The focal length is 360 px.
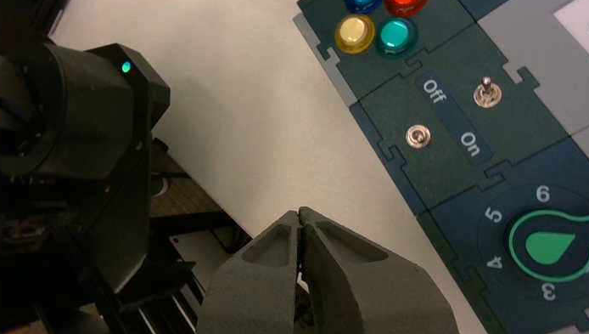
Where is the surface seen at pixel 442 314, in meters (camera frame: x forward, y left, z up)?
(0.073, -0.029, -0.029)

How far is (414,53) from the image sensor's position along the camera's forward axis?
28.4cm

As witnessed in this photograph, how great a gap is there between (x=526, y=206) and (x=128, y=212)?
335 mm

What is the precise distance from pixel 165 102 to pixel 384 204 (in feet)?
0.790

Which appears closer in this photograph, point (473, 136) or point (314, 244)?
point (314, 244)

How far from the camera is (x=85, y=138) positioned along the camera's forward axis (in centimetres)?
29.9

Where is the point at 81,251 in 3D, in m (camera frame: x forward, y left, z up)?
(0.377, 0.229, -0.090)

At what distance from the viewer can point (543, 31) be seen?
0.822ft

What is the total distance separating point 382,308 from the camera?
73mm

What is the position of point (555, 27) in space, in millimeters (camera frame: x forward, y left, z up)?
(248, -176, 95)

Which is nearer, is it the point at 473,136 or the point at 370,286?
the point at 370,286

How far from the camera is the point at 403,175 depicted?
0.281 meters

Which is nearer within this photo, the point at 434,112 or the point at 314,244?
the point at 314,244

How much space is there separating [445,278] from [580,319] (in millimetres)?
111

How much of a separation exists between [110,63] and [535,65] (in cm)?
36.2

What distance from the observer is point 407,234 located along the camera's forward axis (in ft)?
1.149

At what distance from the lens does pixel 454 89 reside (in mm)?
271

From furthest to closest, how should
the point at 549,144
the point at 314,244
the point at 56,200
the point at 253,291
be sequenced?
the point at 56,200 → the point at 549,144 → the point at 314,244 → the point at 253,291

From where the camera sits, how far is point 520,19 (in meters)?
0.256

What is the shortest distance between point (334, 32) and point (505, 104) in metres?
0.144

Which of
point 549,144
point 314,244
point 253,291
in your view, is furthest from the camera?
point 549,144

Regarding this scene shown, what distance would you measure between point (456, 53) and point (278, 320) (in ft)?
0.860

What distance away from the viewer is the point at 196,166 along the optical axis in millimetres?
449
